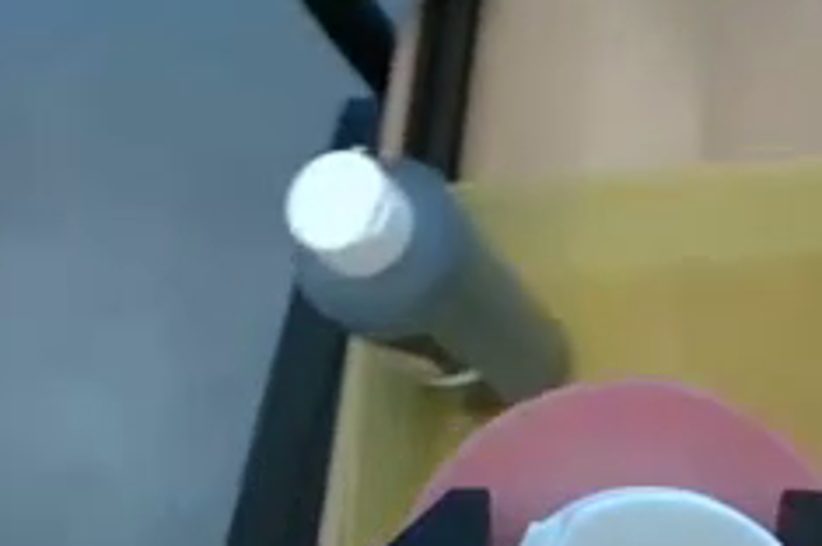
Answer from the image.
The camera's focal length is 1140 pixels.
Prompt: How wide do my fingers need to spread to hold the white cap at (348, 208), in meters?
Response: Best guess: 0.033 m.

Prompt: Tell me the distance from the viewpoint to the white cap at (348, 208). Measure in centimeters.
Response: Looks like 28.8 cm.

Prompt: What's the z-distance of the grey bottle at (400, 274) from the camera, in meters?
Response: I'd say 0.303 m.

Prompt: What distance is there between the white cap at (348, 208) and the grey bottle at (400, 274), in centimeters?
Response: The distance is about 2.5 cm.

